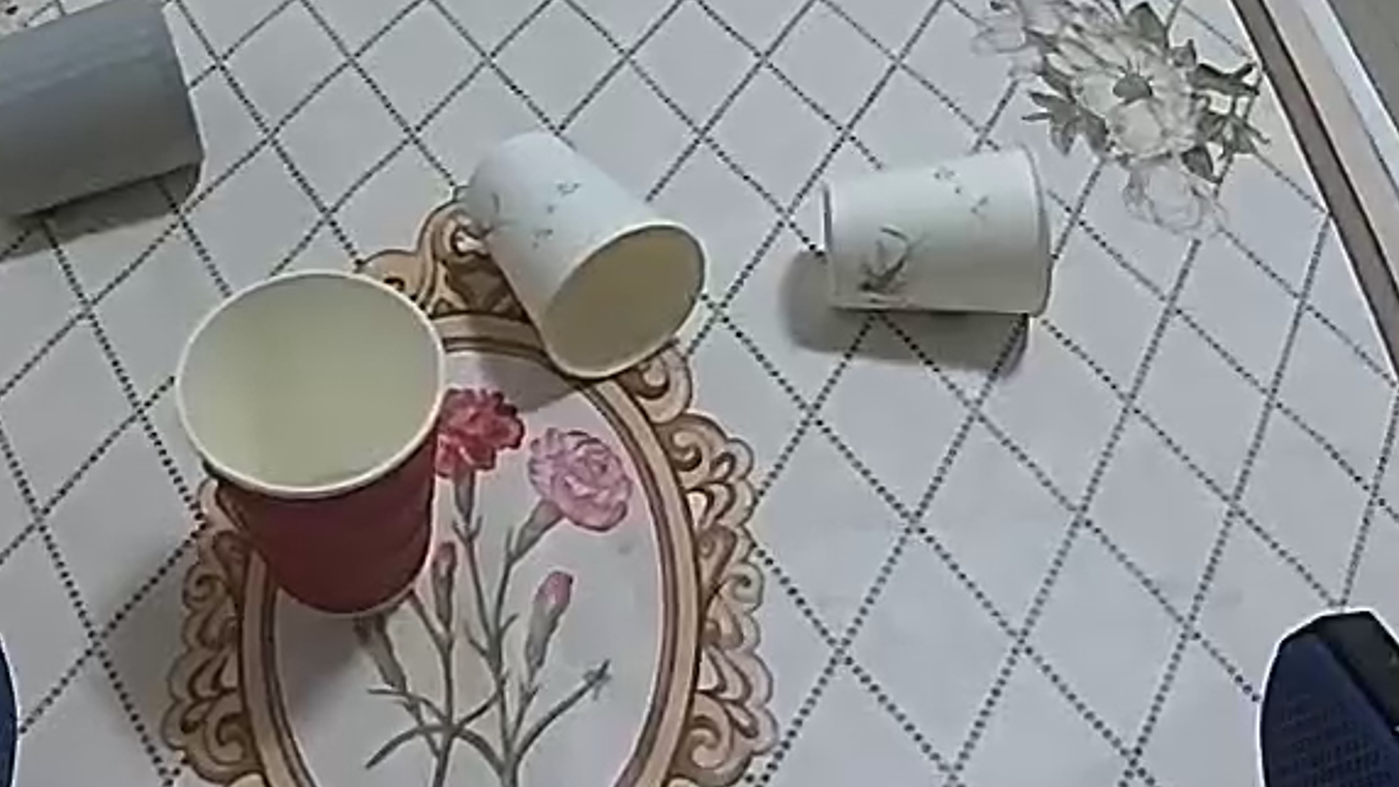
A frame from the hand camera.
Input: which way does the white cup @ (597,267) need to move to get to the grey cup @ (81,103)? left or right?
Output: left
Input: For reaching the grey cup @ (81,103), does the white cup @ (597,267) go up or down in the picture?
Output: up
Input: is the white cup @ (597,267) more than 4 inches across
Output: No.
